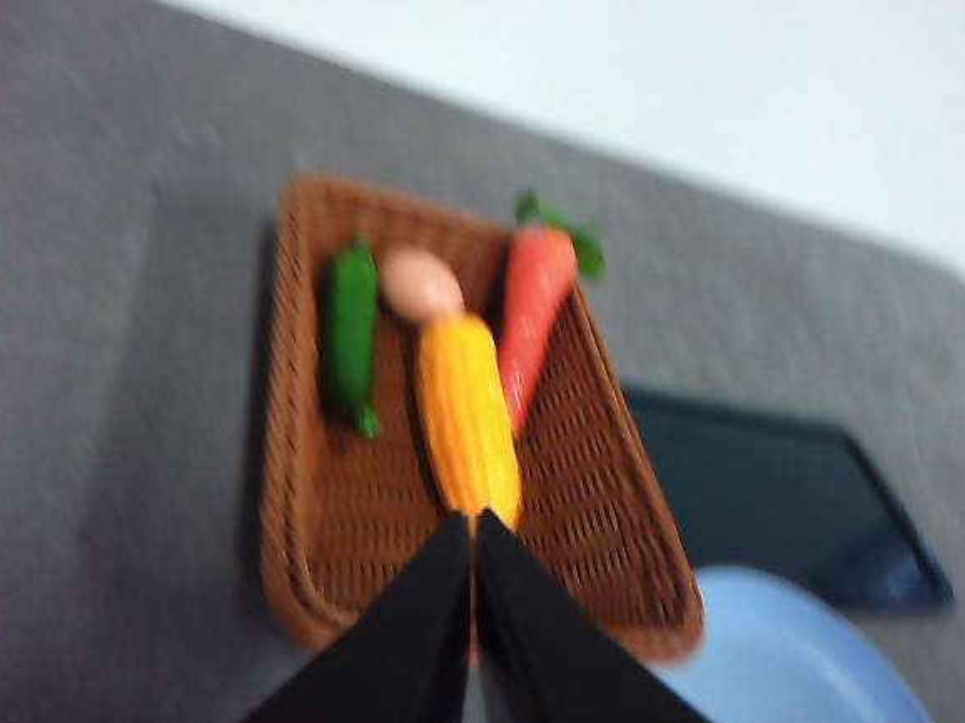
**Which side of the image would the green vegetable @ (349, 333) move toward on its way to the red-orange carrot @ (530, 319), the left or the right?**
Right.

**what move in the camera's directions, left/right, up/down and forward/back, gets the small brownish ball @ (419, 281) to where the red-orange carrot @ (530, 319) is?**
6.5 centimetres right, 2.3 centimetres down, 0.5 centimetres forward.

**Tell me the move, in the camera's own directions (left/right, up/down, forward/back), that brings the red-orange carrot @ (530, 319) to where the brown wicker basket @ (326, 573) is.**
9.9 centimetres left, 11.6 centimetres down, 11.8 centimetres back.

